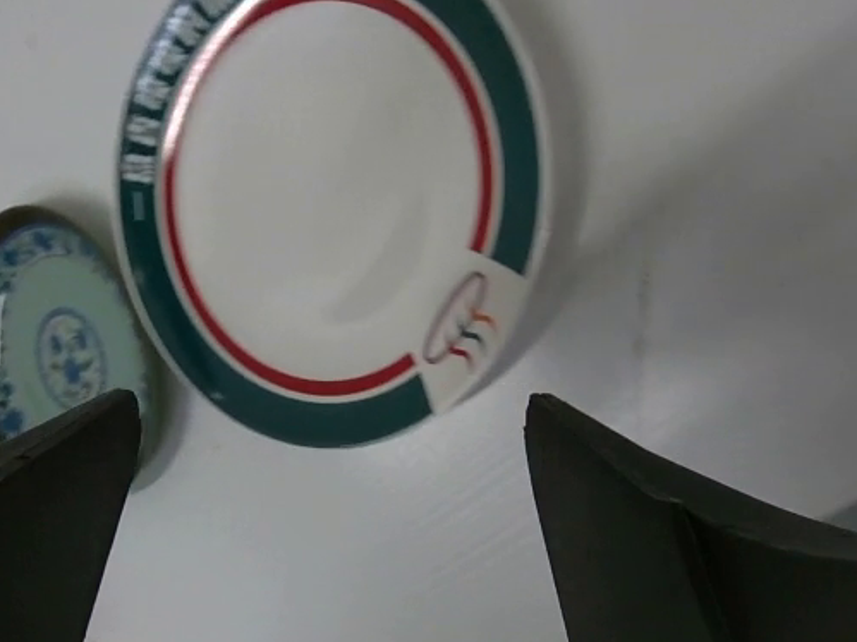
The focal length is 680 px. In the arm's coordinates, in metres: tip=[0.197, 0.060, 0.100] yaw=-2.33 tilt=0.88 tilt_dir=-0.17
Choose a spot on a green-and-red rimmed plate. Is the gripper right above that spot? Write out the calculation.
Green-and-red rimmed plate: at (334, 167)
Spot straight below the gripper: (468, 352)
Error right in the picture ≈ -0.056 m
Error up in the picture ≈ 0.057 m
Picture right, in the arm's axes = (cos(yaw), sin(yaw)) = (cos(-2.33), sin(-2.33)) = (-0.688, -0.725)
Picture up, in the arm's axes = (-sin(yaw), cos(yaw)) = (0.725, -0.688)
Move = error right · picture right + error up · picture up = -0.056 · (-0.688, -0.725) + 0.057 · (0.725, -0.688) = (0.080, 0.001) m
Target = tip + move = (0.197, 0.060) + (0.080, 0.001) = (0.277, 0.061) m
Distance to move = √(0.080² + 0.001²) = 0.080 m
Lined up (within 0.02 m)? 0.080 ≥ 0.02, so no
